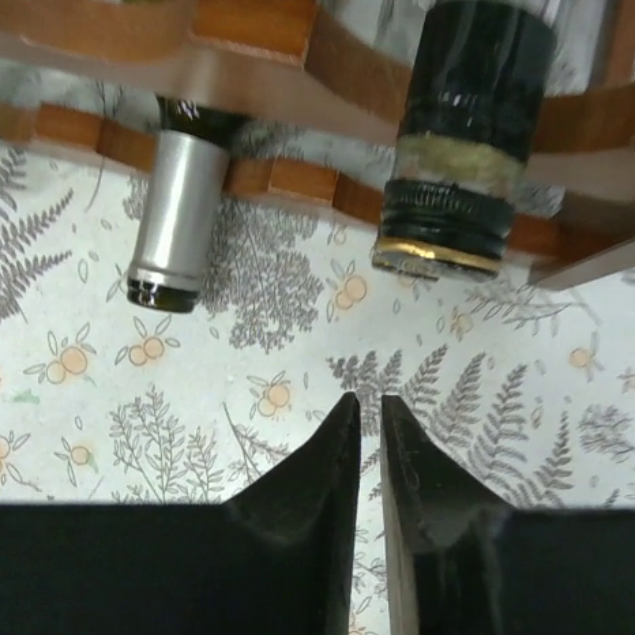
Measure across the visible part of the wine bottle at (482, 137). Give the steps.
Real size ≈ 2.7 cm
Opposite edges: (403, 119), (531, 149)
Size in pixels = √((531 - 403)² + (149 - 119)²) = 131 px
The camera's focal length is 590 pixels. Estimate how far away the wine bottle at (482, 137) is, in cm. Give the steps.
Distance from the camera = focal length × real size / size in pixels = 590 × 2.7 / 131 = 12.2 cm
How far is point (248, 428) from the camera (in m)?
0.268
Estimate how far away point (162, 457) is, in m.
0.267
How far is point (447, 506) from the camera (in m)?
0.080
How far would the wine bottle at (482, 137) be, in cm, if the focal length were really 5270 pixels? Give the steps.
Distance from the camera = focal length × real size / size in pixels = 5270 × 2.7 / 131 = 108.6 cm
